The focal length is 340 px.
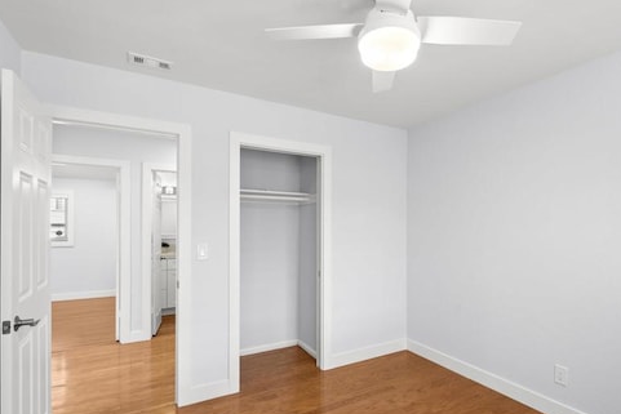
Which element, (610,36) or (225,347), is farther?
(225,347)

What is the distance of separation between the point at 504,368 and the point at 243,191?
108 inches

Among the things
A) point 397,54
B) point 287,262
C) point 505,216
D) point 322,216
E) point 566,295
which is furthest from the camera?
point 287,262

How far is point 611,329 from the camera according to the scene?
1.97m

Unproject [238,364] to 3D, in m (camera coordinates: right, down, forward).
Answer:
(-0.58, 1.32, 2.87)

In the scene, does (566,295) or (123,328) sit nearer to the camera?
(566,295)

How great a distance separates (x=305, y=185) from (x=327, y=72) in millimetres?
1628

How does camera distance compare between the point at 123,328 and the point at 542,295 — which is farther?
the point at 123,328

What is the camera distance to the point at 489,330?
2771 mm

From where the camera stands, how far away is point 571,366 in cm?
217

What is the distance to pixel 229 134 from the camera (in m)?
2.95

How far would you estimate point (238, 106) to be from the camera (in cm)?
300

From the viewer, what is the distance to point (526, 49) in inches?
80.5

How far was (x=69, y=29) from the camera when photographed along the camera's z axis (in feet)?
7.03

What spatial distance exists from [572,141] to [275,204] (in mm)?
2819

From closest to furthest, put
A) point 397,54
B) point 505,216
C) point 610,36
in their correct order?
point 397,54, point 610,36, point 505,216

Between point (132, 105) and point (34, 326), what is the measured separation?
60.9 inches

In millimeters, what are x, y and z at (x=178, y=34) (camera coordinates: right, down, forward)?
(-747, -999, 2133)

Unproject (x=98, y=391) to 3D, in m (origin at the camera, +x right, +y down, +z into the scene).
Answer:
(-1.75, 1.56, 3.01)

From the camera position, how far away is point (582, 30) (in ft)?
5.97

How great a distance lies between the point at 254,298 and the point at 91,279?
16.0 feet

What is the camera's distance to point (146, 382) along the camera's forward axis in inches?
124

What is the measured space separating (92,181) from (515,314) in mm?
7668
